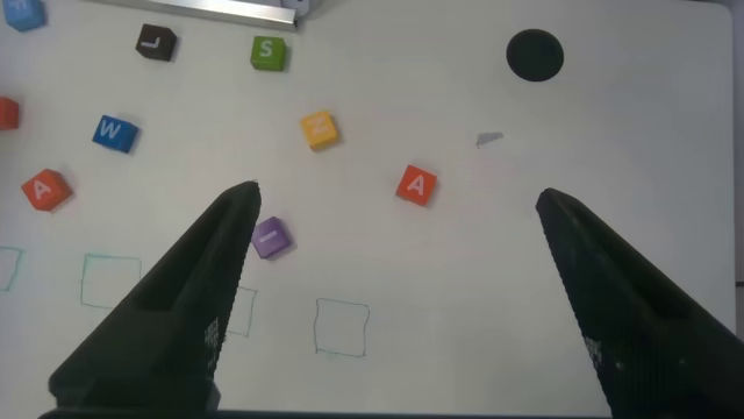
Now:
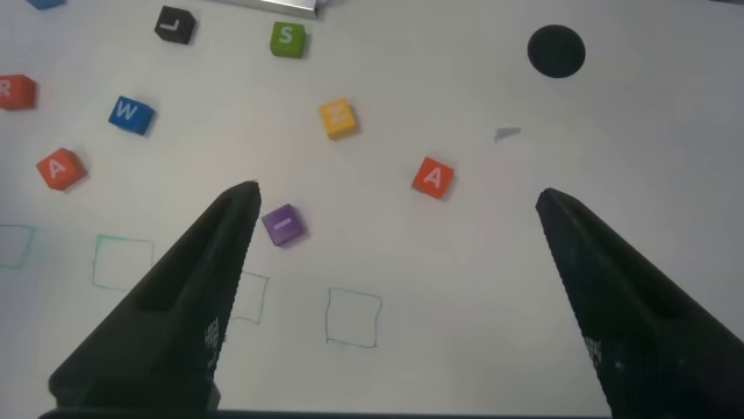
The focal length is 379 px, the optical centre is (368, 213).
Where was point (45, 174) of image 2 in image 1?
[31, 195]
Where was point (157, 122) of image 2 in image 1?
[141, 140]
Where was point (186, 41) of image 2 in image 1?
[168, 58]
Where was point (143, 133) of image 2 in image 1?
[128, 150]
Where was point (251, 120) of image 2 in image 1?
[234, 134]
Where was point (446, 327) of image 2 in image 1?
[435, 334]
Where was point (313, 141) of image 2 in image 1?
[296, 153]
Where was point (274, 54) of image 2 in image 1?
[255, 68]
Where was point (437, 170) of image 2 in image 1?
[420, 177]
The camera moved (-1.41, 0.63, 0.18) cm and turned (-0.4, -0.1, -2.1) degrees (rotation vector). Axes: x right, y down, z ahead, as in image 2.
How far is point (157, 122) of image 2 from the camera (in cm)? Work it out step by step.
Same point in image 1: (141, 140)
Lens distortion: small
Corrected for the turn = (141, 140) rotated by (0.4, 0.1, 2.1) degrees = (144, 129)
Shift in x = 144 − 157 = -13 px
Pixels from centre = 144 − 368 = -224 px
Depth = (focal length × move right − pixels from centre × move ahead) ÷ shift = (379 × (-1.41) − (-224) × 0.18) ÷ (-13) = (-534.39 − (-40.32)) ÷ (-13) = -494.07 ÷ (-13) = 38.0 cm
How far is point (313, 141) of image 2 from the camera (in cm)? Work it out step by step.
Same point in image 1: (296, 153)
Lens distortion: small
Corrected for the turn = (296, 153) rotated by (0.4, 0.1, 2.1) degrees = (299, 148)
Shift in x = 299 − 313 = -14 px
Pixels from centre = 299 − 368 = -69 px
Depth = (focal length × move right − pixels from centre × move ahead) ÷ shift = (379 × (-1.41) − (-69) × 0.18) ÷ (-14) = (-534.39 − (-12.42)) ÷ (-14) = -521.97 ÷ (-14) = 37.3 cm
